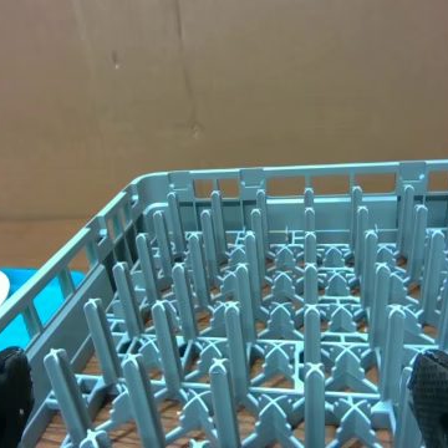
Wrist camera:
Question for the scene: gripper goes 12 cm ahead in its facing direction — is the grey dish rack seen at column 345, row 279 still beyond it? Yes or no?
yes
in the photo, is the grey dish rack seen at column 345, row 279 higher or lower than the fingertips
higher
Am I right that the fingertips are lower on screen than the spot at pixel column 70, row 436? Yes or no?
no
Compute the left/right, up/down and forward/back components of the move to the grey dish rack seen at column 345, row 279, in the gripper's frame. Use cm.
right 13 cm, down 16 cm and forward 29 cm
